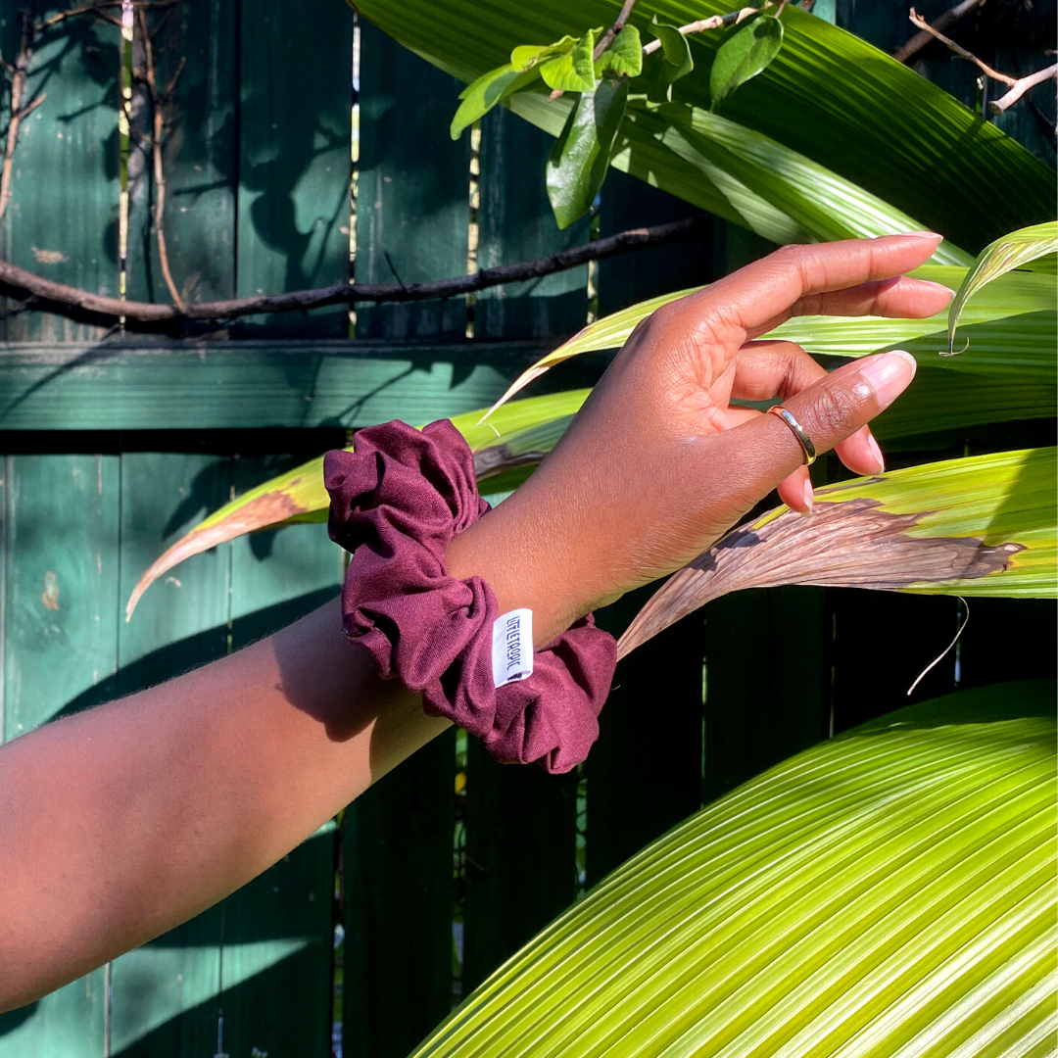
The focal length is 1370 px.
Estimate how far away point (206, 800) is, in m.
0.402
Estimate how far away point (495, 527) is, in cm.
40.4
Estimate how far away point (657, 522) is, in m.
0.394
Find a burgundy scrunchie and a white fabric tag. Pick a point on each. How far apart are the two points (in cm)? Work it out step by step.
Burgundy scrunchie: pixel (445, 609), depth ≈ 38.5 cm
White fabric tag: pixel (512, 647), depth ≈ 38.6 cm
Offset in the image plane ≈ 2.2 cm
Depth offset = 38.6 - 38.5 = 0.1 cm
Distance = √(offset in the image plane² + depth offset²) = √(2.2² + 0.1²) = 2.2 cm
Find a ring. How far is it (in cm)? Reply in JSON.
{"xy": [796, 433], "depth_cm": 38.1}
